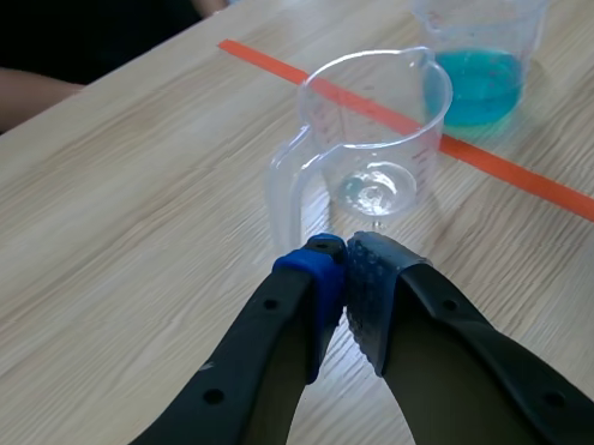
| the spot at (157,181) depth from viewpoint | 39.6 cm |
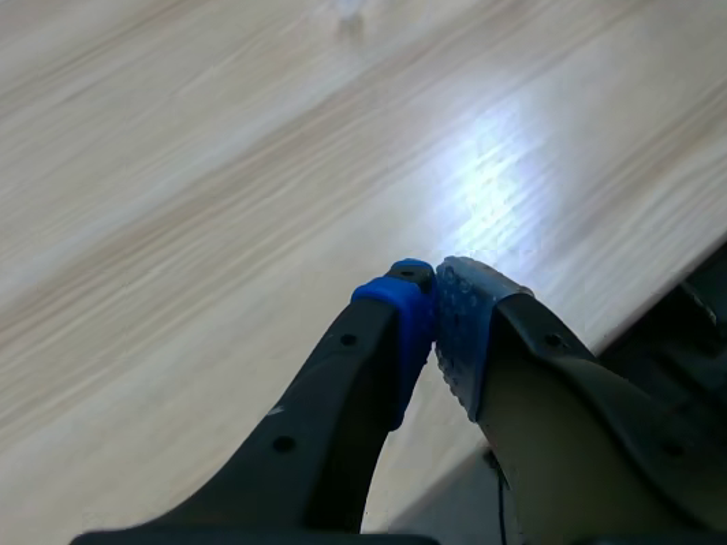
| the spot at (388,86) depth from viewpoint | 30.1 cm |
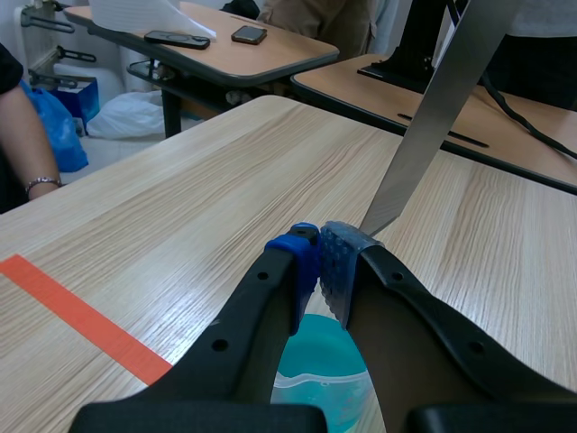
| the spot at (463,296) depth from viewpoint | 34.4 cm |
